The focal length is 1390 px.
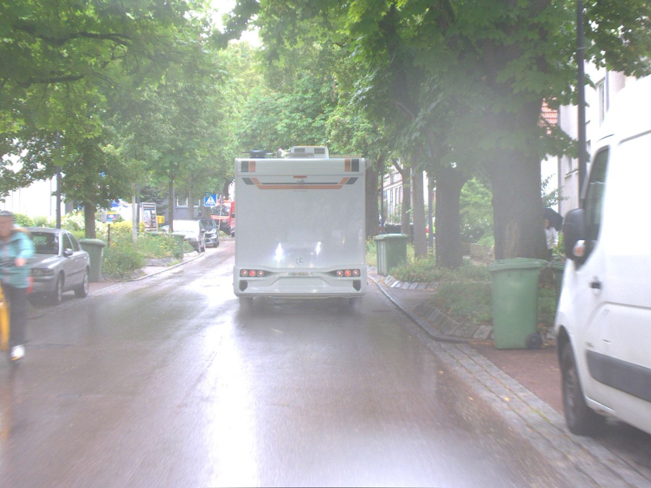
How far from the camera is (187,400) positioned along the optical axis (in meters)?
12.0

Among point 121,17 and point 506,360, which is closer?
point 506,360

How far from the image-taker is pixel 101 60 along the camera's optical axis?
98.0 feet

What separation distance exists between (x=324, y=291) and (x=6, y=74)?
679cm

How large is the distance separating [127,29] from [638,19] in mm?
9970

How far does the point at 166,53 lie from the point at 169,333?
26.0ft

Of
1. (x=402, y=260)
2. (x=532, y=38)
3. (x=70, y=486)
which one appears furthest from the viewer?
(x=402, y=260)

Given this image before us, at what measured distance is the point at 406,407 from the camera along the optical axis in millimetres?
11610

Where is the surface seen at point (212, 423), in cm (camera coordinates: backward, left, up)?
(-1048, 84, -135)

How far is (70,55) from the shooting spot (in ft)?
86.8

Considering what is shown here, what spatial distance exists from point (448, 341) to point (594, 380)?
8506 millimetres

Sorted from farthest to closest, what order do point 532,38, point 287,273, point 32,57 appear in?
point 32,57 → point 287,273 → point 532,38

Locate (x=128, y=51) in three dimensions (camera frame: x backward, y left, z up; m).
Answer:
(-28.67, 4.06, 3.94)

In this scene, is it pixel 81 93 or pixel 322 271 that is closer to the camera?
pixel 322 271

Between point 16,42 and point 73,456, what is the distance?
16.2m

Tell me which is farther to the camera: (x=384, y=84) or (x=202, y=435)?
(x=384, y=84)

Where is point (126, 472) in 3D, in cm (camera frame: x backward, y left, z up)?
(-860, 123, -140)

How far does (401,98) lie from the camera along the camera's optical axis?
31.1 m

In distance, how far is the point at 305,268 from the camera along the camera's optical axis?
2290cm

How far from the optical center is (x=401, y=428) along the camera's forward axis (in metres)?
10.3

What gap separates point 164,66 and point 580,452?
18.8 m

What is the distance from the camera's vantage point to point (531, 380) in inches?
542

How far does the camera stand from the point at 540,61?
1880 cm
